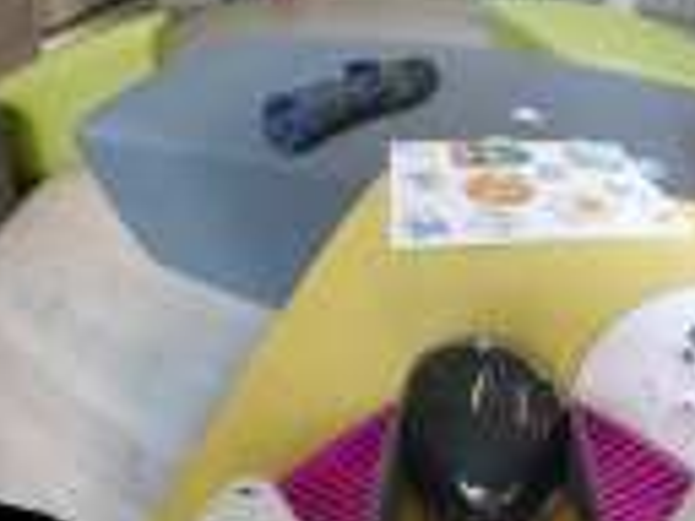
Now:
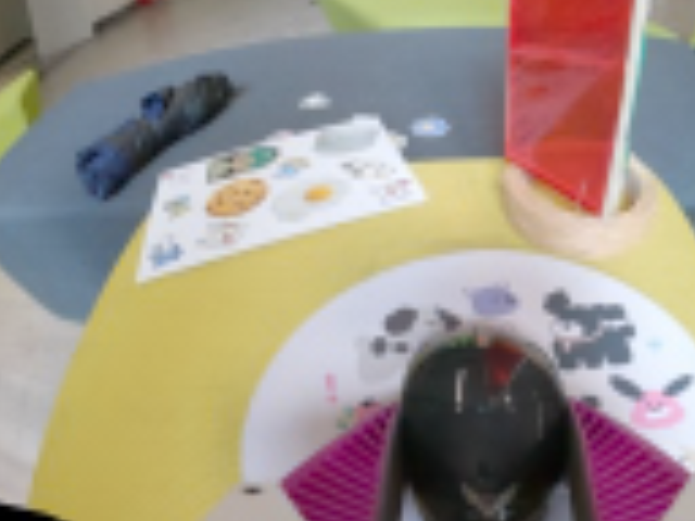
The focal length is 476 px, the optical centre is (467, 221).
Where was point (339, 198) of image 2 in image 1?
[612, 213]
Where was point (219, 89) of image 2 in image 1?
[427, 77]
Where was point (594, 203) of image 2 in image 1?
out of view
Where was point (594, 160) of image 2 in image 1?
out of view
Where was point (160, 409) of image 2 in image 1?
hidden
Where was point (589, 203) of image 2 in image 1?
out of view
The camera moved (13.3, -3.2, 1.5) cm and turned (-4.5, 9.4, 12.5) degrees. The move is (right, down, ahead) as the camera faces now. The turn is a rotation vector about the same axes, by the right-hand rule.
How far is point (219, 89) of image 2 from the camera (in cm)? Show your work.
Same point in image 1: (427, 77)
Lens distortion: too large to triangulate
Depth ≈ 53.9 cm
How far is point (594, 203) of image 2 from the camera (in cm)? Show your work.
Same point in image 1: out of view, so can't triangulate
Depth ≈ 26.9 cm
